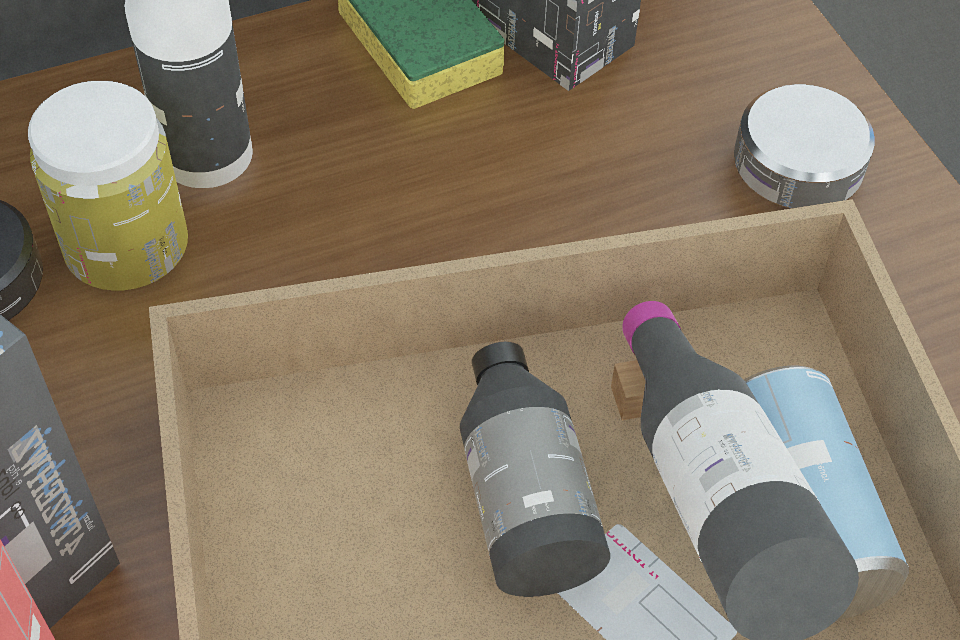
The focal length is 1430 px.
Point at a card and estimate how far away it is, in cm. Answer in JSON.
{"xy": [644, 598], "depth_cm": 74.8}
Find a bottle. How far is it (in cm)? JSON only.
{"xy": [737, 489], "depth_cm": 63.6}
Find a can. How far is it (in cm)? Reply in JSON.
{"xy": [803, 146], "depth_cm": 89.7}
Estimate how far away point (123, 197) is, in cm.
79.4
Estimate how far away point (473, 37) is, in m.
0.95
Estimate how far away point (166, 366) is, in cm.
74.2
